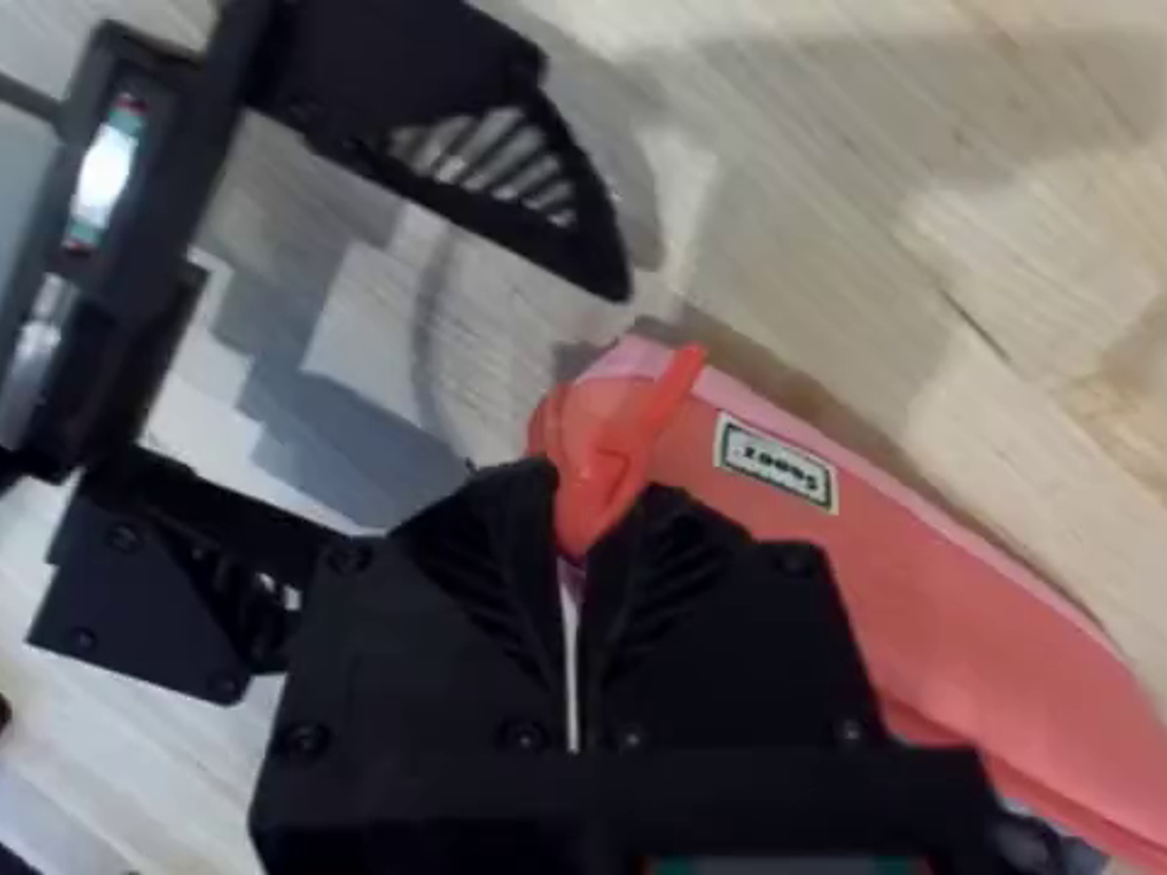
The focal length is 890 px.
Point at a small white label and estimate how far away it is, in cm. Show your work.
Position in the image: (776, 463)
Endpoints: (716, 437), (837, 495)
Apparent size = sqrt((837 - 716)^2 + (495 - 437)^2) = 134 px
True size ≈ 3.6 cm
Depth = focal length * true size / apparent size = 890 * 3.6 / 134 = 23.9 cm
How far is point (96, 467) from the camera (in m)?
0.209
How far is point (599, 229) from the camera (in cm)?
21.7
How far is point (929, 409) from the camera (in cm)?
29.0
